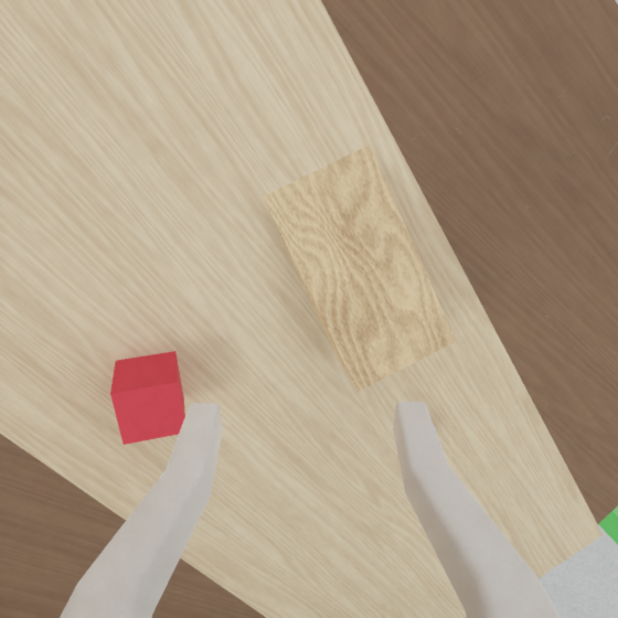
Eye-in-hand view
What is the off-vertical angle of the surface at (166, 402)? 90 degrees
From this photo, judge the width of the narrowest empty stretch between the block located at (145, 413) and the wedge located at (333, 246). 6.8 cm
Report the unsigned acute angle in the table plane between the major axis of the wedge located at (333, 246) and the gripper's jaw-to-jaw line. 68 degrees
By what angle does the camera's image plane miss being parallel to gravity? 61 degrees
